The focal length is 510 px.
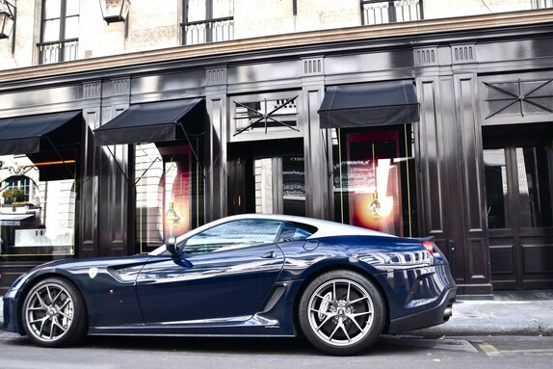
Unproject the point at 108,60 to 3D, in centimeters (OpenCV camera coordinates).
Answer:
(-344, -255, 1048)

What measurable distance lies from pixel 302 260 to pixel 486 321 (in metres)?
2.91

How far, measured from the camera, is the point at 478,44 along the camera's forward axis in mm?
8939

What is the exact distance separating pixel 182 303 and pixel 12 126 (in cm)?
745

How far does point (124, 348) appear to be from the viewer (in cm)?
528

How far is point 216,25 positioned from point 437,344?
7711 millimetres

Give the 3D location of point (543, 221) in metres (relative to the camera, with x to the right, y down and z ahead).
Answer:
(4.86, 0.67, 9.32)

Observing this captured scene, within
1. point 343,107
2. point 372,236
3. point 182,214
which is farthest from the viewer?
point 182,214

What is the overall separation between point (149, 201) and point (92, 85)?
107 inches

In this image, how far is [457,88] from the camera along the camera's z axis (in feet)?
29.0

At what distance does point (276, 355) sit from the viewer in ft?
16.0

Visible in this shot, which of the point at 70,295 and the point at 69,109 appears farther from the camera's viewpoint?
the point at 69,109

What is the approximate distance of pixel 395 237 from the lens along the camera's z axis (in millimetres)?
4865

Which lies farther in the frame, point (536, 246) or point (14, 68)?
point (14, 68)

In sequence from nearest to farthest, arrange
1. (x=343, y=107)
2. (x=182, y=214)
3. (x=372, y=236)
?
(x=372, y=236) < (x=343, y=107) < (x=182, y=214)

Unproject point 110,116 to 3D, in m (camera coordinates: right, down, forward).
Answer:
(-3.36, -1.38, 10.35)

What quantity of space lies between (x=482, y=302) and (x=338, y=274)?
445cm

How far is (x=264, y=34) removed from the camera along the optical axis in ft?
32.8

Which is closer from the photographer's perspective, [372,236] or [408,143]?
[372,236]

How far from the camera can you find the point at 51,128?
982 centimetres

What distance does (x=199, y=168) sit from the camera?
1007 cm

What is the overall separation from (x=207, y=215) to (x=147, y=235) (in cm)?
140

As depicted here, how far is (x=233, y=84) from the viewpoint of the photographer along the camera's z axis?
9.81 m
